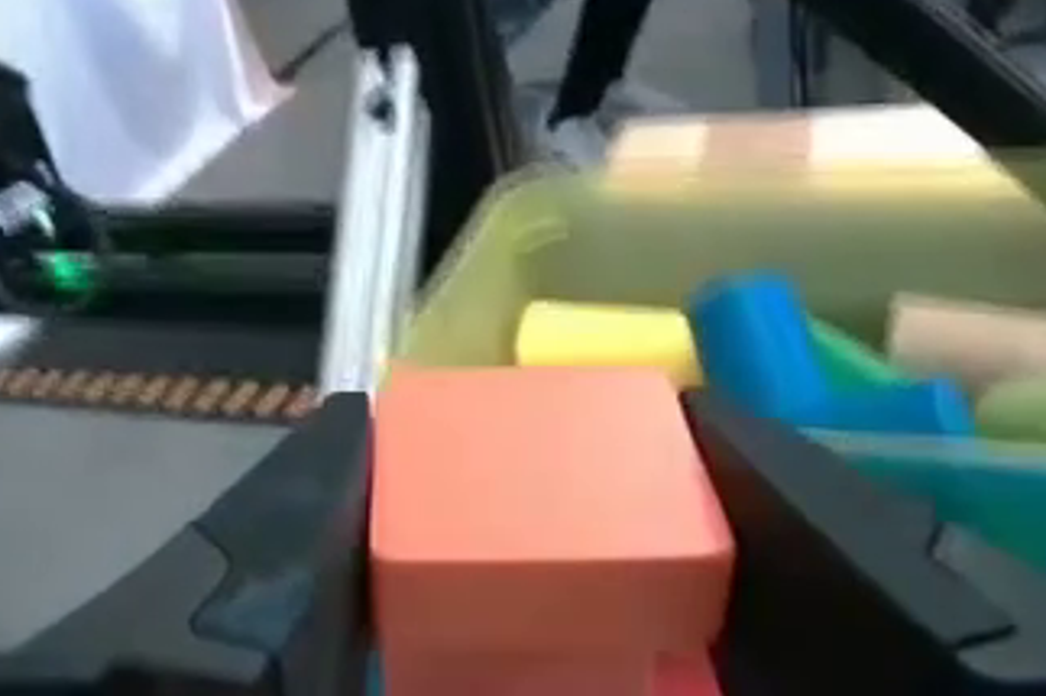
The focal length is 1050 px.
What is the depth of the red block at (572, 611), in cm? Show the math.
Actual size ≈ 2.9 cm
Edge pixels: (374, 611), (723, 611)
Size in the image = 723 - 374 = 349 px
Distance from the camera = focal length · actual size / size in the image = 1050 · 2.9 / 349 = 8.7 cm
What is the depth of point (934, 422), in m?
0.215
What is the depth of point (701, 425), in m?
0.095
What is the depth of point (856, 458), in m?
0.193
